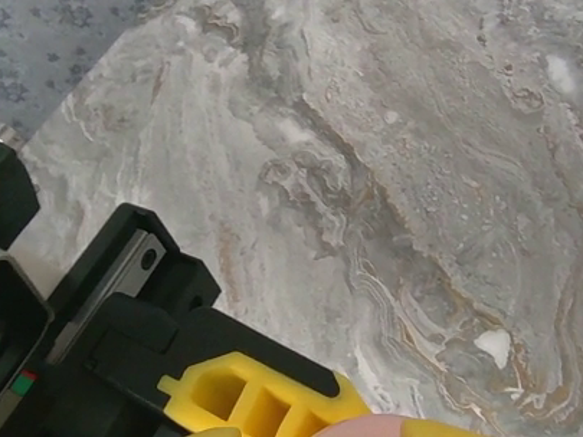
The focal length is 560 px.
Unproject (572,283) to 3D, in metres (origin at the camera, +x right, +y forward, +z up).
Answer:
(0.154, 0.301, -0.036)

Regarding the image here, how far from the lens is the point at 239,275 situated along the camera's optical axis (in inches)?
16.48

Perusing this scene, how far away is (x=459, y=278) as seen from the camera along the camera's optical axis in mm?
334

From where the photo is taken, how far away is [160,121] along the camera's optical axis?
53.9 centimetres

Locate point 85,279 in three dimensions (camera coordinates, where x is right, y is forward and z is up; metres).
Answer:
(-0.051, 0.141, -0.015)

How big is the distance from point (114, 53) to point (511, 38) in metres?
0.427

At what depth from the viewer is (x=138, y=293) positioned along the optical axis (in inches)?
6.14

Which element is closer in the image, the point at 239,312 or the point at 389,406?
the point at 389,406

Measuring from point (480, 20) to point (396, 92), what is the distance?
0.077 metres

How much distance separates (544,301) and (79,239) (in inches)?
15.97

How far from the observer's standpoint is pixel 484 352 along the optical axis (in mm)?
310

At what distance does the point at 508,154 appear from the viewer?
0.350m

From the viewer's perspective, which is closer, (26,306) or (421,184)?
(26,306)

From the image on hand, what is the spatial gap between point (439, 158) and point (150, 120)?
0.297 metres

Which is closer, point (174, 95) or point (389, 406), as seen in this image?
point (389, 406)

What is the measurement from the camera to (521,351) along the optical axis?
30.0cm

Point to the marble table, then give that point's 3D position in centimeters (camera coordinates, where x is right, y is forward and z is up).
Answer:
[428, 107], at (9.6, 39.4, 7.8)

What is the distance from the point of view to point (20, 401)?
4.83 inches
